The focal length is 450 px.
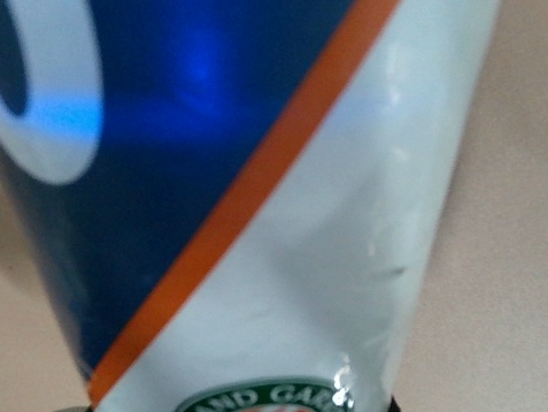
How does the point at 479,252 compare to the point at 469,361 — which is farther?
the point at 469,361

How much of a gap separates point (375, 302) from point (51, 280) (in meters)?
0.06

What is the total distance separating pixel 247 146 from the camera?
6.8 cm

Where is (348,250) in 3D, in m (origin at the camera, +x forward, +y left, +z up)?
(0.078, -0.013, -0.008)

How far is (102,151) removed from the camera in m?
0.07

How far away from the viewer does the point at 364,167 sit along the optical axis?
7.6cm

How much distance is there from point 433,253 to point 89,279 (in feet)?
0.35

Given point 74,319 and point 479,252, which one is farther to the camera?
point 479,252

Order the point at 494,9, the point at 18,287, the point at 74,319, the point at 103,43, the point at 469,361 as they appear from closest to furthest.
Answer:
the point at 103,43 → the point at 74,319 → the point at 494,9 → the point at 18,287 → the point at 469,361

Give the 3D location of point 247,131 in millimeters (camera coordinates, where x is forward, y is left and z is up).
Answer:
(68, 4, 11)

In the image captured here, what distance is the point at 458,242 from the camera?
142mm

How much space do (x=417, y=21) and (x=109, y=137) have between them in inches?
2.19

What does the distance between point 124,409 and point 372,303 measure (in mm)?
54

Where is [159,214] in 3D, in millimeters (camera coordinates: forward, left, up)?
(69, 18, -1)

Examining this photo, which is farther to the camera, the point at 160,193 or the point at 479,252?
the point at 479,252

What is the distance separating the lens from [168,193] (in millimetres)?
68

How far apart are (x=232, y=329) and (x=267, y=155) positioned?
0.099 ft

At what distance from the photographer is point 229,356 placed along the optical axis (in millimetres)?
77

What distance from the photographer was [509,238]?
14.2 centimetres

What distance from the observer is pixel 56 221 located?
0.07 meters

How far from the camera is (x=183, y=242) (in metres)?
0.07

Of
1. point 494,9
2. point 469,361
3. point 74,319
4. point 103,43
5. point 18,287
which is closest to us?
point 103,43
